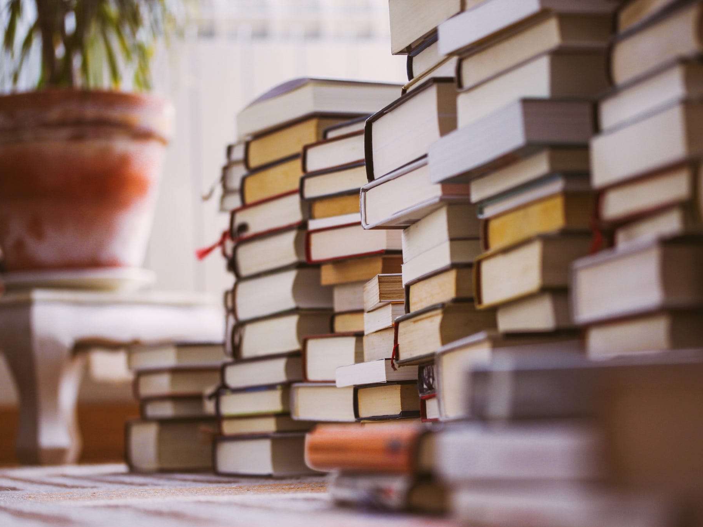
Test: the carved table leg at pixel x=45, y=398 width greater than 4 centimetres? yes
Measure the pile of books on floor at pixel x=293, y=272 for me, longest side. approx. 43 centimetres
